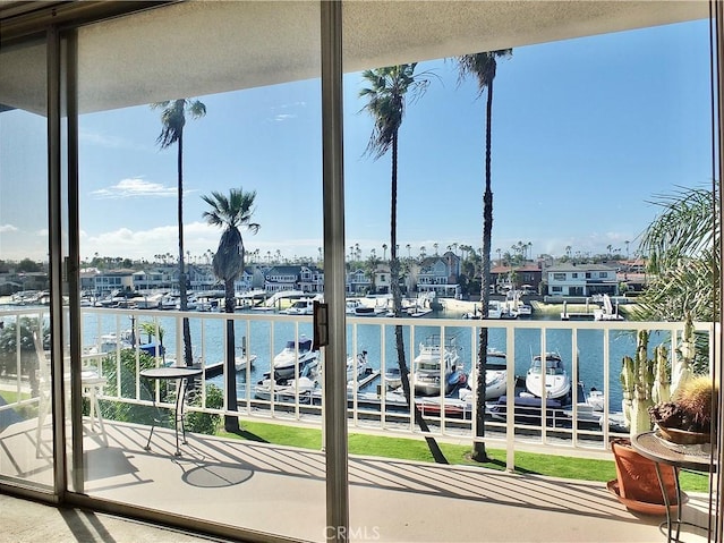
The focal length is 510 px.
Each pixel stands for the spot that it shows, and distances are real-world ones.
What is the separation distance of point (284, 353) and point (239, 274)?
0.40 metres

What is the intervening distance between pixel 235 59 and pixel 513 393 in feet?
7.68

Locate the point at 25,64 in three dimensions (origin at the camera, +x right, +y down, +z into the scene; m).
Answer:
(-1.80, -1.11, 2.72)

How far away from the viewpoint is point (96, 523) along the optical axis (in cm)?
241

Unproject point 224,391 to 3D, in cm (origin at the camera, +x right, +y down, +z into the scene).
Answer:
(-61, 54, 227)

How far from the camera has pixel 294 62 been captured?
2.12m

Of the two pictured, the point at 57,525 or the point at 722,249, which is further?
the point at 57,525

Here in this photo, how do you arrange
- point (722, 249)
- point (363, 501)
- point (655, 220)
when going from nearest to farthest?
point (722, 249) < point (655, 220) < point (363, 501)

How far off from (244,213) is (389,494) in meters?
1.60

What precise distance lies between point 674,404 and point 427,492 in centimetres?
133

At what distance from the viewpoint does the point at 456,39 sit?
228 centimetres

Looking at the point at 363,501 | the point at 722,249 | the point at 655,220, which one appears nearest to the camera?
the point at 722,249

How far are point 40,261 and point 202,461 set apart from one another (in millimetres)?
1391

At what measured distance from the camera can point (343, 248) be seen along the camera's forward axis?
6.72 ft

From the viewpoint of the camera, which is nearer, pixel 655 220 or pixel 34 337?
pixel 655 220

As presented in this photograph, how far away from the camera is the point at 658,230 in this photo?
2099 millimetres

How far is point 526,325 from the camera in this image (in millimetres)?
2933

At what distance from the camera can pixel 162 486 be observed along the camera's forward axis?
243cm

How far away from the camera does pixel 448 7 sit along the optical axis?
221 cm

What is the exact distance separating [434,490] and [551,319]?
1099 mm

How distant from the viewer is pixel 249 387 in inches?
88.5

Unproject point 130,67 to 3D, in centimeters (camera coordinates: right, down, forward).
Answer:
(-113, -100, 249)

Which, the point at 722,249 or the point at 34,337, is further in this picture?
the point at 34,337
